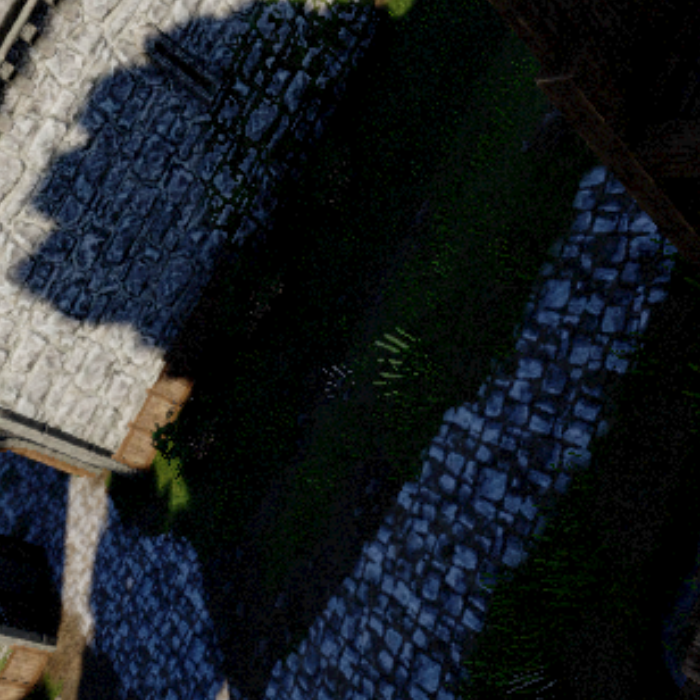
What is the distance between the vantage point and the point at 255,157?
1950 centimetres

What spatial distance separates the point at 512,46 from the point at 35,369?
13.1 meters

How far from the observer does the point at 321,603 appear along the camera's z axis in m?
12.6

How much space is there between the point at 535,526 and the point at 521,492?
1.65 ft

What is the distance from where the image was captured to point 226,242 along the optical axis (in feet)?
63.8

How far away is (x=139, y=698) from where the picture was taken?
15.4 m

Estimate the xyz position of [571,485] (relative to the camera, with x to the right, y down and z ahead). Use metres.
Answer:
(2.75, 1.70, 9.63)

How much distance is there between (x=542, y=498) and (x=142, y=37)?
1393 centimetres

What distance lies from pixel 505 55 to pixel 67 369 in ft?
40.9

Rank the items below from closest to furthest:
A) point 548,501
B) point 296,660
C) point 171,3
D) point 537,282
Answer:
point 548,501 → point 537,282 → point 296,660 → point 171,3

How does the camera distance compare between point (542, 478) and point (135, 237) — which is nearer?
point (542, 478)

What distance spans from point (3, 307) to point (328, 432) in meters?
8.33

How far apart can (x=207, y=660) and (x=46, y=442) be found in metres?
6.66

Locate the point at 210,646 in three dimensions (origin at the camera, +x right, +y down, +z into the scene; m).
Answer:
(-2.89, 5.99, 14.64)

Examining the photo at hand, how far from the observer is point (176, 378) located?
19.2 m

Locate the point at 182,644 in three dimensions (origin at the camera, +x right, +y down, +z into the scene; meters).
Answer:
(-3.59, 6.21, 15.22)

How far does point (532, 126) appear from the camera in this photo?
1235cm

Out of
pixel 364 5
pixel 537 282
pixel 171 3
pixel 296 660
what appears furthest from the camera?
pixel 364 5

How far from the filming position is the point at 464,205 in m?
13.3

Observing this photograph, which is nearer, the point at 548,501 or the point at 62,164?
the point at 548,501

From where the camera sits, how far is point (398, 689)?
426 inches

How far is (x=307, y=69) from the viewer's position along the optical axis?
1995 centimetres
